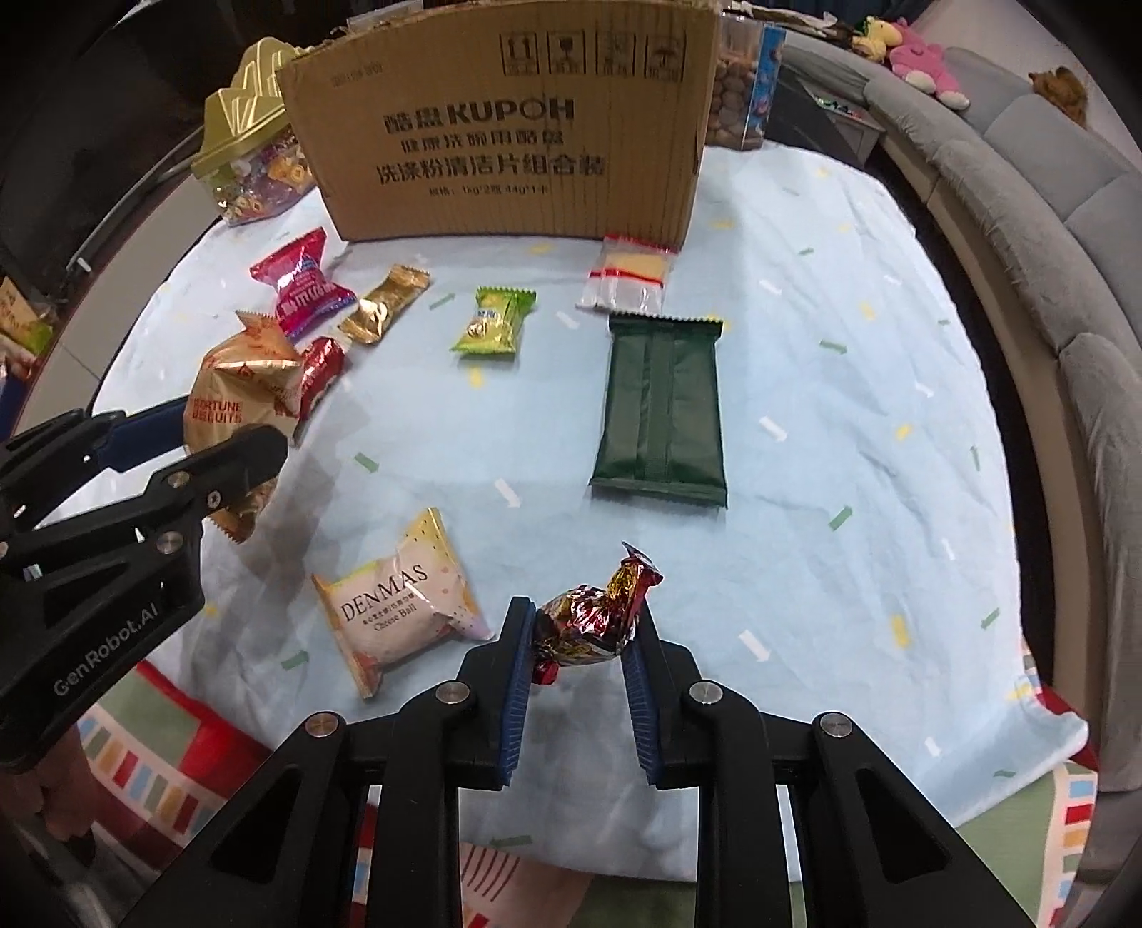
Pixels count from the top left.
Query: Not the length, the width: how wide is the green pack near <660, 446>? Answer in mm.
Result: 47 millimeters
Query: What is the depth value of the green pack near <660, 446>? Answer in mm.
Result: 168 millimeters
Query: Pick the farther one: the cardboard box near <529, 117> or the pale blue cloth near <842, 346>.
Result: the pale blue cloth
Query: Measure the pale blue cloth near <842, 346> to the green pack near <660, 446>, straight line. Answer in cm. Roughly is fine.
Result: 13 centimeters
